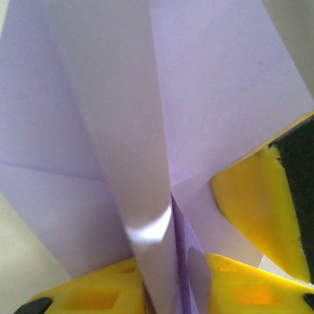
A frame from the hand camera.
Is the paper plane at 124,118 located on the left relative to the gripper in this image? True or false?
True

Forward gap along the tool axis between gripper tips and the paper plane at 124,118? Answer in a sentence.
In the pointing direction, the distance still to close between the jaws and the paper plane at 124,118 is 2.0 centimeters.

